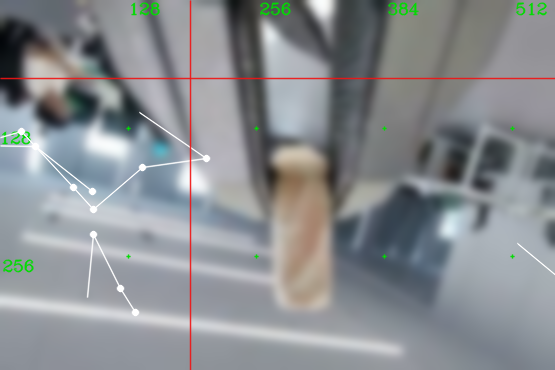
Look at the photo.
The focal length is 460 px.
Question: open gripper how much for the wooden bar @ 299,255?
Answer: 1.2 cm

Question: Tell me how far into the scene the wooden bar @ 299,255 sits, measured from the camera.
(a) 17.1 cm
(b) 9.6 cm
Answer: b

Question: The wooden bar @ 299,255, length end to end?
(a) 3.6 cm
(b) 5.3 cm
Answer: a

